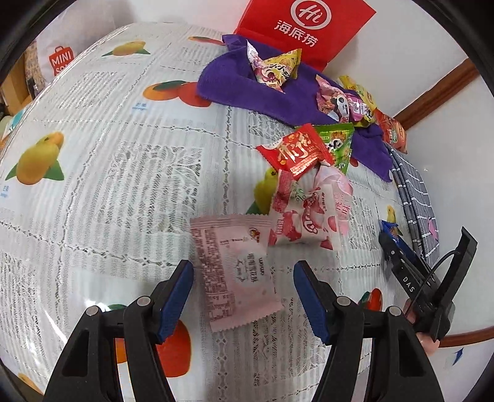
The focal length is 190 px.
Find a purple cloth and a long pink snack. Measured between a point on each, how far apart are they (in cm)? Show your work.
Purple cloth: at (227, 81), depth ~ 16.9 cm
Long pink snack: at (230, 243), depth ~ 12.1 cm
Gap across the image ~ 16.3 cm
Depth gap = 16.9 - 12.1 = 4.8 cm
Distance = sqrt(gap across the image**2 + depth gap**2) = sqrt(16.3**2 + 4.8**2) = 17.0 cm
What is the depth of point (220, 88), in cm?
17.5
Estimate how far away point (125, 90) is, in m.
0.149
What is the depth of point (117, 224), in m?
0.113
